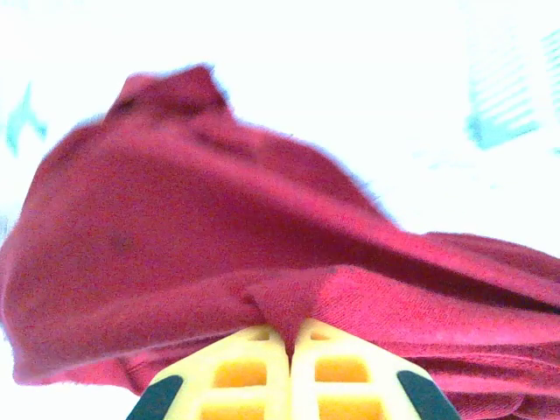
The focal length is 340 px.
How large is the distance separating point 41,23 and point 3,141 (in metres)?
0.094

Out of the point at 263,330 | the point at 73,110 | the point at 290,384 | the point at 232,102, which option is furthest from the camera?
the point at 232,102

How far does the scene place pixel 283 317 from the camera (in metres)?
0.082

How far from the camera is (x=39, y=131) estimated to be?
224mm

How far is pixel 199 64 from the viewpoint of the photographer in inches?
11.39

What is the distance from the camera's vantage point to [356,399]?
5.8cm

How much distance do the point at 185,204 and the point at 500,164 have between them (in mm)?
447

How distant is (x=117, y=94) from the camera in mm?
252

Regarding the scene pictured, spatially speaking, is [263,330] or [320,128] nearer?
[263,330]

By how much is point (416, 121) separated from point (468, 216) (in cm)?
12.8

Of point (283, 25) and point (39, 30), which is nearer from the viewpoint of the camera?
point (39, 30)

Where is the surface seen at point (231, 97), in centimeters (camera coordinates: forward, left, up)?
(29.6, 4.5, 9.8)

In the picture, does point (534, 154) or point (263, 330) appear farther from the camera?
point (534, 154)

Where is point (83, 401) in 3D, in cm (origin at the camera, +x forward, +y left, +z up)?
(19.9, 11.8, -11.3)

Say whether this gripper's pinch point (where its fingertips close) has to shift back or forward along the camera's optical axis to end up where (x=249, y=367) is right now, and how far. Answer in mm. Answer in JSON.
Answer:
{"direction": "back", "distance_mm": 22}

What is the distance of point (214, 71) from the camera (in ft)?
0.967

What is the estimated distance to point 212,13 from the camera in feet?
1.013

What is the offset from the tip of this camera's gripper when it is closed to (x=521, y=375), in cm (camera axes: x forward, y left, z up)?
(3.0, -8.6, -2.6)

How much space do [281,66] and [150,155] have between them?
19.4 centimetres

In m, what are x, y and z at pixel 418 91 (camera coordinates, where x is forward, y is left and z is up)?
(0.416, -0.167, 0.146)

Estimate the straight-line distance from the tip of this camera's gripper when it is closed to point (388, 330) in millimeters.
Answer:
31

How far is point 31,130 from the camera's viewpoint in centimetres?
22.2

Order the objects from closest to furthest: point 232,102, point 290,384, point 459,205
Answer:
point 290,384 < point 232,102 < point 459,205

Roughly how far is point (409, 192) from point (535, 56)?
0.226 meters

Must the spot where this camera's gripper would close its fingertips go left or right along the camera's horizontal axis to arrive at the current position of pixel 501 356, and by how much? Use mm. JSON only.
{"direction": "right", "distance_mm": 76}

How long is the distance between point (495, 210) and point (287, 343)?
1.452ft

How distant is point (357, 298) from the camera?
96 mm
